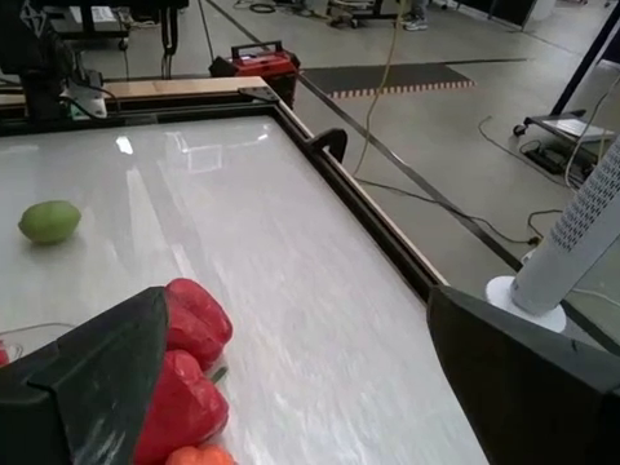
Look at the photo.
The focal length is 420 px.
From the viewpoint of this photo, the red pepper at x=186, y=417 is 0.28 m away.
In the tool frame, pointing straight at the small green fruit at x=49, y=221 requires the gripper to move down.
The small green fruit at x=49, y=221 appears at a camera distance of 0.46 m.
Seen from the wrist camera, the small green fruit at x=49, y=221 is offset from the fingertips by 0.24 m to the left.
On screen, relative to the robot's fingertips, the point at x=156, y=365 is lower.
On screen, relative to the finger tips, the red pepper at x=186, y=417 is lower.
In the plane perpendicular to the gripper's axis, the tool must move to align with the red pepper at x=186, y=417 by 0.06 m to the left and 0.16 m down.
